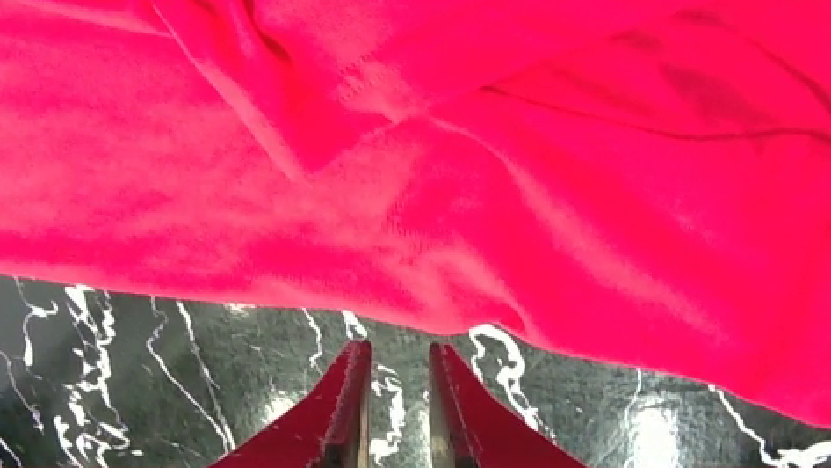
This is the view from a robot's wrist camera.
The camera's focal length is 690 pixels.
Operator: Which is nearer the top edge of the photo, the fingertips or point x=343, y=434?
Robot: The fingertips.
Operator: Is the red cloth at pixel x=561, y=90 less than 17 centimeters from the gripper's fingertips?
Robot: Yes.
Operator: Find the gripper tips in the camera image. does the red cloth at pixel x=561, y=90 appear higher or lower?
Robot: Higher.
